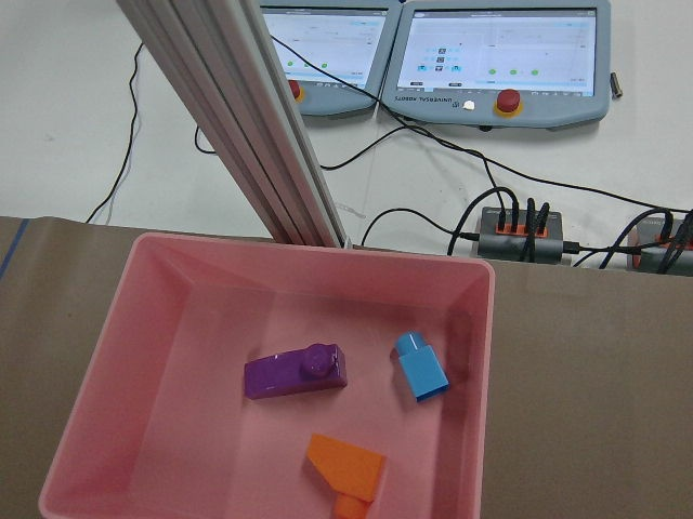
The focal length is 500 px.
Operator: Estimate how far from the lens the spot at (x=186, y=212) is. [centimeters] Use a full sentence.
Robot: From the lens, the spot at (x=186, y=212) is about 73.3 centimeters away.
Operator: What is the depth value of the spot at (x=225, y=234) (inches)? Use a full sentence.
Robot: The camera sees the spot at (x=225, y=234) at a depth of 27.8 inches.
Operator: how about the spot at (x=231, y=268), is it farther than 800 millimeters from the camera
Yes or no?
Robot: No
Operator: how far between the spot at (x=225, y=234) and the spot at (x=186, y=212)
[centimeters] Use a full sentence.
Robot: The vector from the spot at (x=225, y=234) to the spot at (x=186, y=212) has a length of 7.7 centimeters.
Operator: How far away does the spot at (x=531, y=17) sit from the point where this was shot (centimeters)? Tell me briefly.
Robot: The spot at (x=531, y=17) is at a depth of 72.8 centimeters.
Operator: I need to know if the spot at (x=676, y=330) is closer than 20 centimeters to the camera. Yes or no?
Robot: No
